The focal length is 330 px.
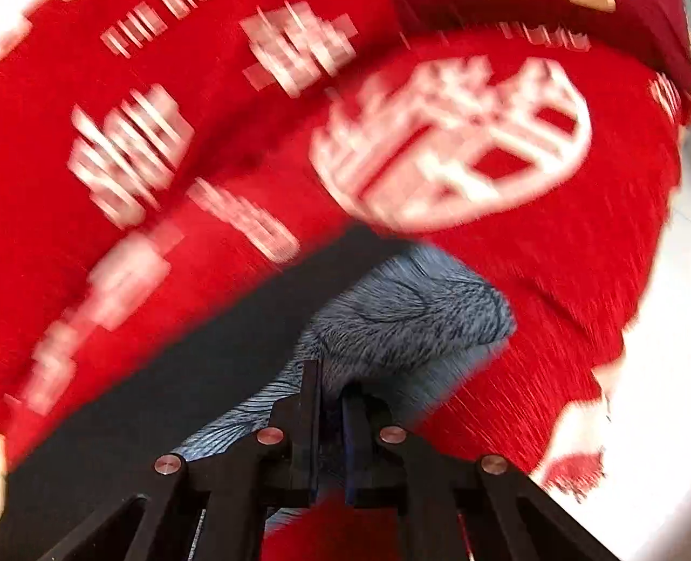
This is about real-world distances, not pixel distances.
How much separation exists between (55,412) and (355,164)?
48.5 cm

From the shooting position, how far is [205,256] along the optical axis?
332 millimetres

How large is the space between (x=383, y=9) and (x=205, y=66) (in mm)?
346

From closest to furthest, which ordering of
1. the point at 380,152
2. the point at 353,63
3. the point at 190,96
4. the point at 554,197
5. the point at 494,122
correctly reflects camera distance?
the point at 554,197 < the point at 494,122 < the point at 380,152 < the point at 190,96 < the point at 353,63

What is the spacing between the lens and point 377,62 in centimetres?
49.2

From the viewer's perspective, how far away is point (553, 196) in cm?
22.4

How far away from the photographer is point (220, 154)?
0.45 m

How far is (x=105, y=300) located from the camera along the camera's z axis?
14.79 inches

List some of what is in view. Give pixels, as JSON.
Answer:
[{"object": "pants", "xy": [174, 394]}, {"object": "patterned band", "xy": [418, 311]}]

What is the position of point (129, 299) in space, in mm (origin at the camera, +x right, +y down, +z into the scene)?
(-265, 23, 346)

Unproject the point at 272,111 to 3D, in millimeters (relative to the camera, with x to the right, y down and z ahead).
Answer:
(-107, -255, 447)

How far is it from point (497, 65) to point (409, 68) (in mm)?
135

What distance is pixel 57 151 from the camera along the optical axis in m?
0.32

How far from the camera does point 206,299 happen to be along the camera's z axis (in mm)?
285

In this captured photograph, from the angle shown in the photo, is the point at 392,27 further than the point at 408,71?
Yes

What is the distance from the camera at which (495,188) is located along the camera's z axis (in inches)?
9.78

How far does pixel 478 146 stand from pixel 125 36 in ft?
1.71

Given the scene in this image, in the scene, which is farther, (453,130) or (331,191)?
(331,191)
